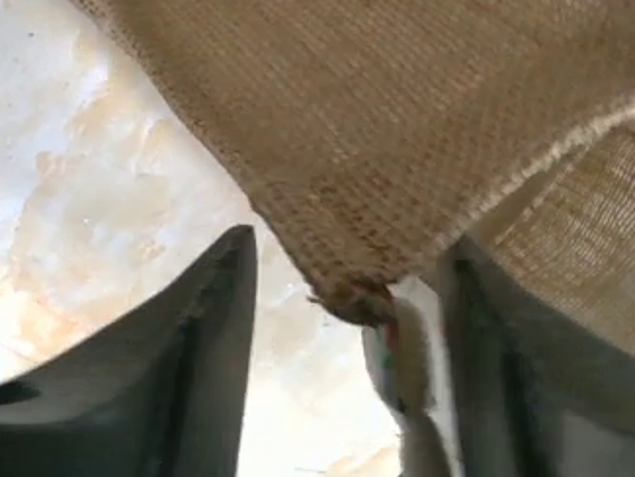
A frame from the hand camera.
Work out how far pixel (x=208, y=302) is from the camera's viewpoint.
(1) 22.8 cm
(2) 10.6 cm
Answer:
2
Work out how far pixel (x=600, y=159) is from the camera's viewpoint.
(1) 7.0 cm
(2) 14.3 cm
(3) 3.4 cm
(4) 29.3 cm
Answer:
4
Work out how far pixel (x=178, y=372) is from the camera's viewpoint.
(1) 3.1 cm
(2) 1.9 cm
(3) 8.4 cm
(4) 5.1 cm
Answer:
3
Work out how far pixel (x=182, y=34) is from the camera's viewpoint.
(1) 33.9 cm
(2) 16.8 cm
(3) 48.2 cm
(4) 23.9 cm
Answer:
2
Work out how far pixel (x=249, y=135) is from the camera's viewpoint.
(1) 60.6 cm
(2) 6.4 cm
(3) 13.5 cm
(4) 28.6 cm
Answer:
3
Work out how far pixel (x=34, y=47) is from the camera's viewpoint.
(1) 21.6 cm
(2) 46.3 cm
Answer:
1
